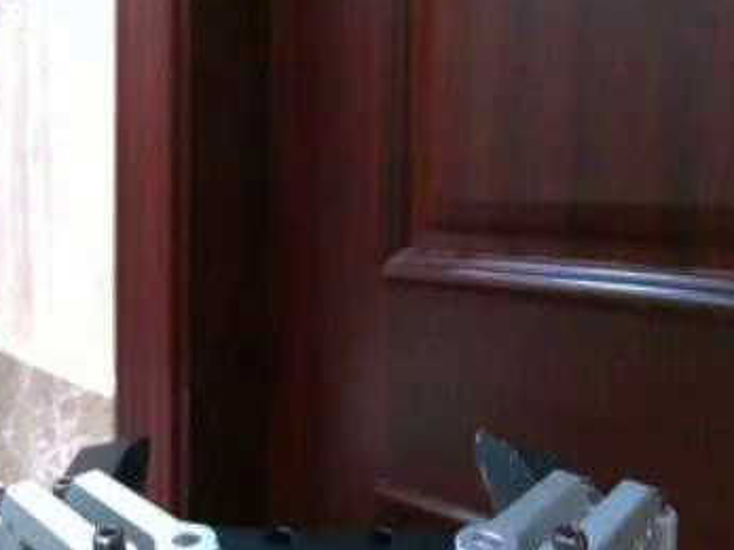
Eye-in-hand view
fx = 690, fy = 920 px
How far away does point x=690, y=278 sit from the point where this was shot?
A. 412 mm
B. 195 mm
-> A
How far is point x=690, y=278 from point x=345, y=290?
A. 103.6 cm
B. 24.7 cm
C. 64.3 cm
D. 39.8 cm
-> B
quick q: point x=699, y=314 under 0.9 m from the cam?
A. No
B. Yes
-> B
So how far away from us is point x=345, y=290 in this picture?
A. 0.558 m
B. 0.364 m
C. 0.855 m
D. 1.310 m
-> A
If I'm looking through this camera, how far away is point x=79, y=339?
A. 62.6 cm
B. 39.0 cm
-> A
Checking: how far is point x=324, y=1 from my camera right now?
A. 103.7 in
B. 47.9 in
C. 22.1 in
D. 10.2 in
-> C
